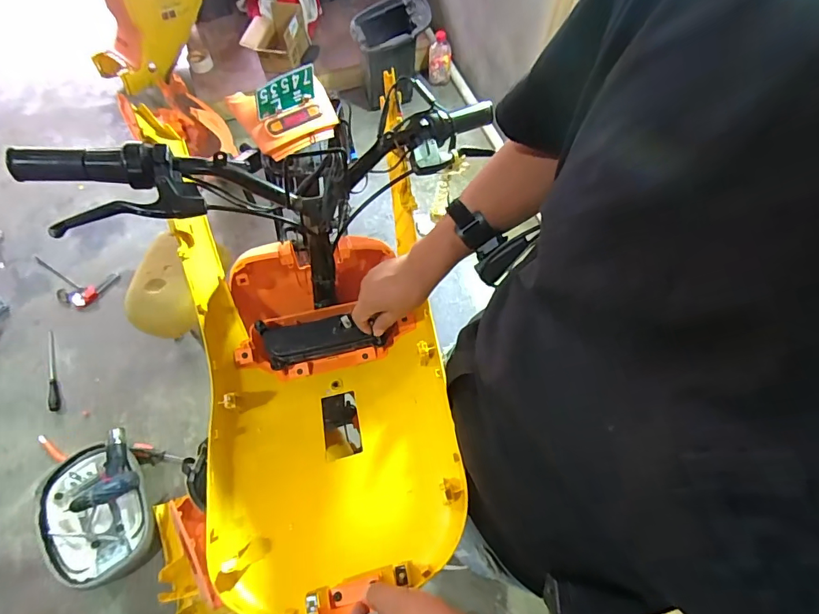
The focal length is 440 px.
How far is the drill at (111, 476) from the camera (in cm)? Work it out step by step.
Edge pixels: (123, 428), (75, 513)
Physical size ≈ 26.5 cm
Apparent size = √((123 - 75)² + (513 - 428)²) = 98 px
Distance from the camera = focal length × physical size / apparent size = 440 × 26.5 / 98 = 119.0 cm
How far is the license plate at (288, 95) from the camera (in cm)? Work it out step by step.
Edge pixels: (256, 104), (313, 81)
Physical size ≈ 14.6 cm
Apparent size = √((313 - 256)² + (104 - 81)²) = 61 px
Distance from the camera = focal length × physical size / apparent size = 440 × 14.6 / 61 = 105.3 cm
